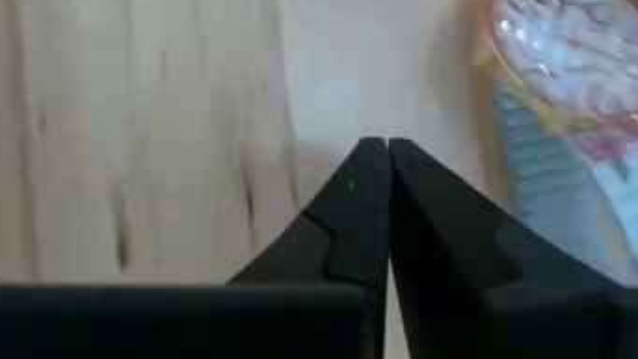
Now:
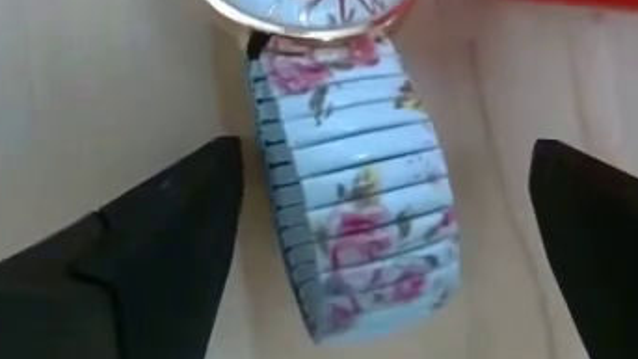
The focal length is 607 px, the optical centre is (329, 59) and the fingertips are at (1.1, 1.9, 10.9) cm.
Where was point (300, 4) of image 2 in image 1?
[586, 93]
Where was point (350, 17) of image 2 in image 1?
[621, 103]
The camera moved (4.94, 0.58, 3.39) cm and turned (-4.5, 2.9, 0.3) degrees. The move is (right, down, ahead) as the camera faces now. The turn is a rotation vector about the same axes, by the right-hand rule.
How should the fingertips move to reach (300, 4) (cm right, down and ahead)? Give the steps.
In image 1: (586, 93)
Lens distortion: small
With the camera's turn undone = (586, 93) rotated by (4.5, -2.9, -0.3) degrees = (550, 44)
Disparity in x = 550 - 300 = 250 px
Pixels from centre = 550 - 329 = 221 px
Depth = (focal length · move right - pixels from centre · move ahead) / disparity = (607 · 4.94 - 221 · 3.39) / 250 = (2998.58 - 749.19) / 250 = 2249.39 / 250 = 9.0 cm
Right of the camera = (x - centre x) · depth / focal length = (300 - 329) · 9.0 / 607 = -0.4 cm
Down from the camera = (y - centre y) · depth / focal length = (4 - 59) · 9.0 / 607 = -0.8 cm
From the fingertips = (right, down, depth) - fingertips = (-0.4, -0.8, 9.0) - (1.1, 1.9, 10.9) = (-1.5, -2.7, -1.9) cm
Is that point where the fingertips would close? no
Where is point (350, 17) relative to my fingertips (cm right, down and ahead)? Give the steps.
In image 1: (621, 103)
Lens distortion: small
With the camera's turn undone = (621, 103) rotated by (4.5, -2.9, -0.3) degrees = (583, 53)
Disparity in x = 583 - 350 = 233 px
Pixels from centre = 583 - 329 = 254 px
Depth = (focal length · move right - pixels from centre · move ahead) / disparity = (607 · 4.94 - 254 · 3.39) / 233 = (2998.58 - 861.06) / 233 = 2137.52 / 233 = 9.2 cm
Right of the camera = (x - centre x) · depth / focal length = (350 - 329) · 9.2 / 607 = 0.3 cm
Down from the camera = (y - centre y) · depth / focal length = (17 - 59) · 9.2 / 607 = -0.6 cm
From the fingertips = (right, down, depth) - fingertips = (0.3, -0.6, 9.2) - (1.1, 1.9, 10.9) = (-0.8, -2.5, -1.7) cm
Is that point where the fingertips would close? no
